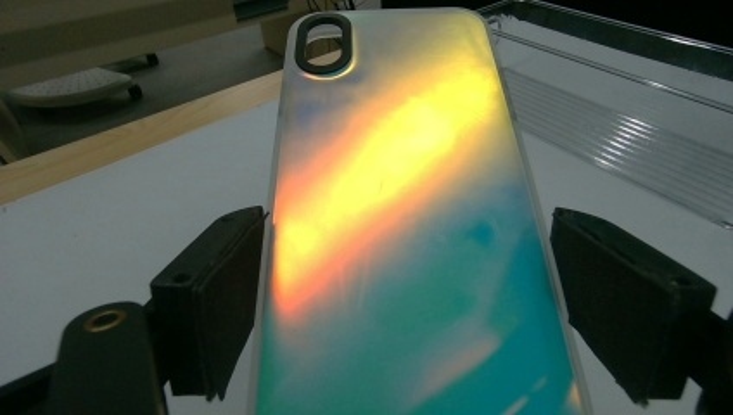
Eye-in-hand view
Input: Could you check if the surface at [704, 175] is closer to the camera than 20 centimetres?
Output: no
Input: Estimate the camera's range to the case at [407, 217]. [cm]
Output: 8.7
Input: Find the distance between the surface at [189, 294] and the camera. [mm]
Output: 62
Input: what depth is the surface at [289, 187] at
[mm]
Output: 91
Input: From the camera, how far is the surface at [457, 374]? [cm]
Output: 7.6
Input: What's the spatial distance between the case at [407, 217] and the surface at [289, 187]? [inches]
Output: 1.2
